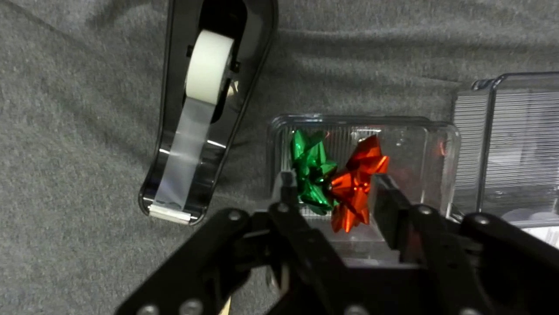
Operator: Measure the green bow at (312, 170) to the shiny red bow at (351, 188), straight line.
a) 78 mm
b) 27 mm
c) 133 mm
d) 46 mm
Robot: b)
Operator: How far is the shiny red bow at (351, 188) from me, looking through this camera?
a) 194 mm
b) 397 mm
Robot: a)
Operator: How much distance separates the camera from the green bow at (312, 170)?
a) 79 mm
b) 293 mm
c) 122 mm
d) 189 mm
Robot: d)
